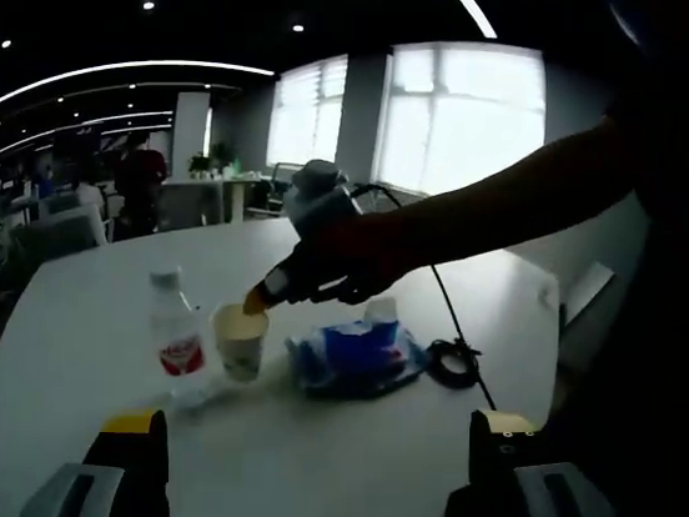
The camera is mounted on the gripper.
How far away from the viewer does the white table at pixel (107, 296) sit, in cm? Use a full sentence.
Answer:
The camera is separated from the white table at pixel (107, 296) by 43.3 centimetres.
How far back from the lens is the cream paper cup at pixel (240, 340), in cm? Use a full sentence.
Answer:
The distance between the lens and the cream paper cup at pixel (240, 340) is 27.3 centimetres.
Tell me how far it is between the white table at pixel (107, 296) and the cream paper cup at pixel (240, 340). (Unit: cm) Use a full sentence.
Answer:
The segment joining the white table at pixel (107, 296) and the cream paper cup at pixel (240, 340) has a length of 46.8 centimetres.
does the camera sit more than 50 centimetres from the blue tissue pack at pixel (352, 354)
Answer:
No
